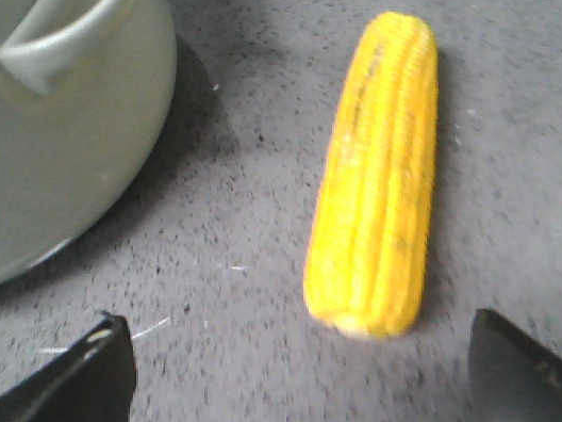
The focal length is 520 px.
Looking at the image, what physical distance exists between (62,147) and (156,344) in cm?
10.3

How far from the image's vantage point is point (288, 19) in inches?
12.95

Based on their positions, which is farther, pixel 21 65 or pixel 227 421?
pixel 227 421

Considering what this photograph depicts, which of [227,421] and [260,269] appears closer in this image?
[227,421]

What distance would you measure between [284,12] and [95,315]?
213mm

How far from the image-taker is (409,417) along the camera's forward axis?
222mm

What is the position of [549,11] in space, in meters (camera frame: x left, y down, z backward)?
(-0.152, -0.113, -0.291)

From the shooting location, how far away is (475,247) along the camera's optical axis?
245mm

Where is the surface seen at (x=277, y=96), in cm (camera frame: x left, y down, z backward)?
(0.2, -6.7, -30.5)

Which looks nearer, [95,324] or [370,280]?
[370,280]

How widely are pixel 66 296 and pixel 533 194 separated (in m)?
0.242

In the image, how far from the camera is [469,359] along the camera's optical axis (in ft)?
0.332

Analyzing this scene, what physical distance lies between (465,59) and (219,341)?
0.662 feet

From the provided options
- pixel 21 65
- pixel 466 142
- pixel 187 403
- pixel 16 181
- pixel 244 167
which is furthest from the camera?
pixel 244 167

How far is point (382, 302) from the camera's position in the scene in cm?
20.1

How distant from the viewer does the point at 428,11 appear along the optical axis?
12.15 inches

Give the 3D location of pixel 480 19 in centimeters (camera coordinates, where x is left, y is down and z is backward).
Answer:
(-11.5, -11.0, -29.8)

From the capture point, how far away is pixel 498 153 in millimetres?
262

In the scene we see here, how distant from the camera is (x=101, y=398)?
90 mm

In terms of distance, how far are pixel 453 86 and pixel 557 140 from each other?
0.196 ft

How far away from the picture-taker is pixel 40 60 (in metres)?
0.183

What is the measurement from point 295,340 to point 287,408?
3.0 centimetres

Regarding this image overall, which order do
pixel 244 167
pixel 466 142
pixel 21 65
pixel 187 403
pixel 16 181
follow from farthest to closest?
pixel 244 167
pixel 466 142
pixel 187 403
pixel 16 181
pixel 21 65
